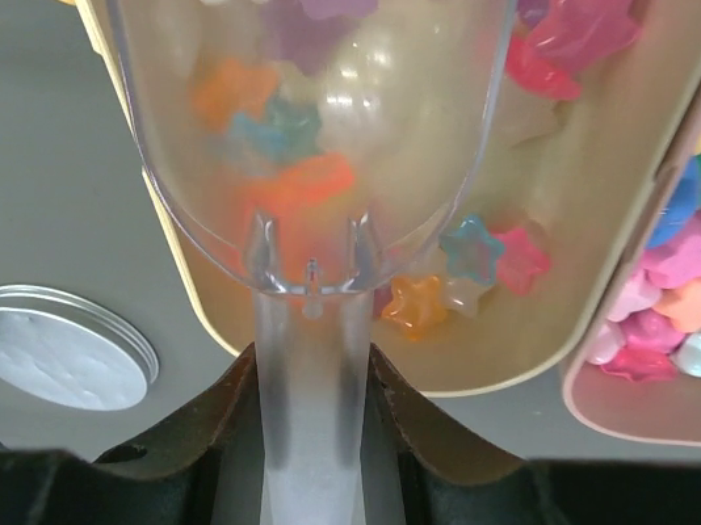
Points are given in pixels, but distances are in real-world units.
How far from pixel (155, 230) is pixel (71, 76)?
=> approximately 0.057 metres
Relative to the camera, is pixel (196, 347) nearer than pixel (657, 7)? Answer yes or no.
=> no
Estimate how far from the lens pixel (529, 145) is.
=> approximately 0.133 metres
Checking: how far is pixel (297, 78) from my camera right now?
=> approximately 0.115 metres
